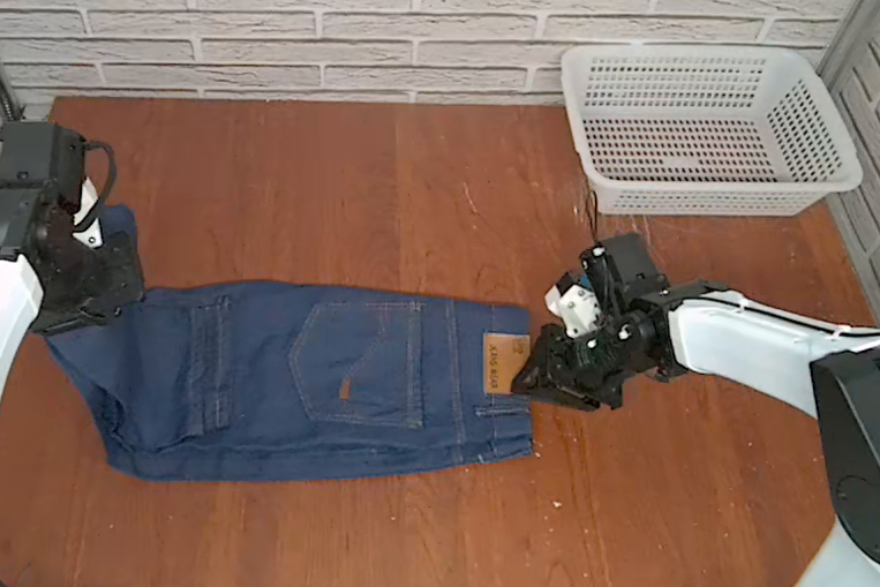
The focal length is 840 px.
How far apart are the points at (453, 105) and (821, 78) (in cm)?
51.7
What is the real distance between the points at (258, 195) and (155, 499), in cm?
42.6
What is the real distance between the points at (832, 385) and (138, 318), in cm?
72.9
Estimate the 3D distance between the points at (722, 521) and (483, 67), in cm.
67.0
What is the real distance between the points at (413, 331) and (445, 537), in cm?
23.0
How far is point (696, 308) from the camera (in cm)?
68.9
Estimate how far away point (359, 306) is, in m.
1.003
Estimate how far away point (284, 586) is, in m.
0.824
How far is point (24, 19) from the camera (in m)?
1.159
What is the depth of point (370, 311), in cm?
99.7
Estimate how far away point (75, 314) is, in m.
0.703
